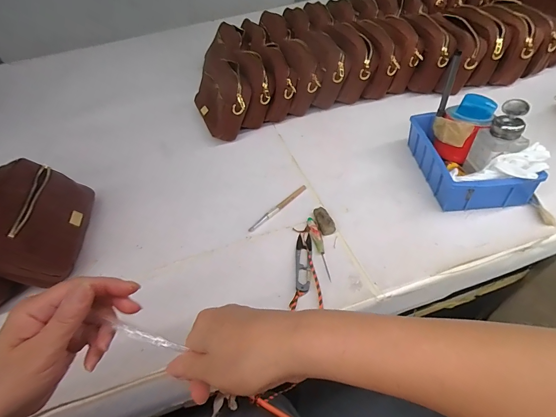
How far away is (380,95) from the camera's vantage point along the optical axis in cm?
76.4

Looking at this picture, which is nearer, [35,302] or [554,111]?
[35,302]

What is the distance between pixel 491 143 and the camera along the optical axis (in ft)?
1.583

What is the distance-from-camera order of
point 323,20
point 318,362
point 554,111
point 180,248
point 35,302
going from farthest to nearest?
point 323,20, point 554,111, point 180,248, point 35,302, point 318,362

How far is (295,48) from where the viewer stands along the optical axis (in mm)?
720

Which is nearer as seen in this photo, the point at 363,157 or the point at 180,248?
the point at 180,248

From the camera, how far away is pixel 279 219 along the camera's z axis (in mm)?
533

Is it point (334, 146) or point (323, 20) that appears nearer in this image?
point (334, 146)

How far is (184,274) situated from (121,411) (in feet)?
0.597

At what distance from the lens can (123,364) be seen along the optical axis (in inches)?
16.75

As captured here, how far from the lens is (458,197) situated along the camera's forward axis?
1.580 ft

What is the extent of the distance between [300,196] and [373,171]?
0.148 meters

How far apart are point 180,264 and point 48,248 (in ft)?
0.616

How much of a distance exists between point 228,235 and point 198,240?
48 mm

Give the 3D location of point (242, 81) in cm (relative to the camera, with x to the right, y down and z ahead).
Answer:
(-7.1, -25.0, 64.6)

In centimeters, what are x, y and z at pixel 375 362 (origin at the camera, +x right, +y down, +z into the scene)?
(5.2, 8.2, 17.4)

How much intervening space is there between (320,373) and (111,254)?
0.439 metres

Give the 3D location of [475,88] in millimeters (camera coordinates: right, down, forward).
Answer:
(460, -279, 761)

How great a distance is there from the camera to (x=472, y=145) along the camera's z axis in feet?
1.733

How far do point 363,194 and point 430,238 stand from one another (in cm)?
13.1

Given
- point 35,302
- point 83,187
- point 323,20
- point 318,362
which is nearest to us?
point 318,362

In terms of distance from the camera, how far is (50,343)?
0.804 feet
